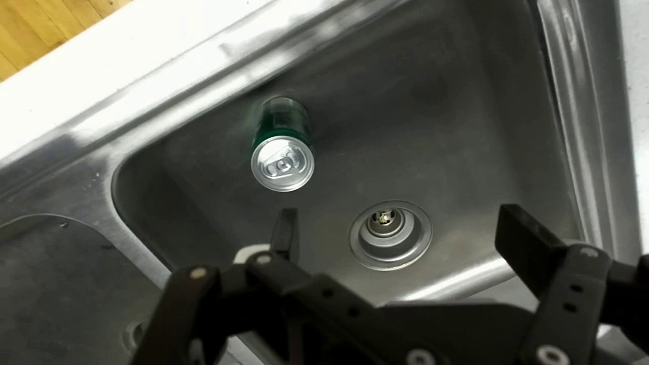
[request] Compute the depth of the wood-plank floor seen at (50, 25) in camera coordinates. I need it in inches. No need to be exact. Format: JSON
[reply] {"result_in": 44}
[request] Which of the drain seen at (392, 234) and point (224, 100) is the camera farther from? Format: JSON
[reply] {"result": "drain seen at (392, 234)"}
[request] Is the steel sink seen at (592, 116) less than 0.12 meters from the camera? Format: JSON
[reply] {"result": false}
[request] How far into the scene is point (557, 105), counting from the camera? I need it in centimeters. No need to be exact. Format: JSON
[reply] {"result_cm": 29}
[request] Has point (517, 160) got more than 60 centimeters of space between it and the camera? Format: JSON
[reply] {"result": false}
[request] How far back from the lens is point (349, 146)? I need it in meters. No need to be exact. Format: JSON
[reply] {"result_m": 0.43}
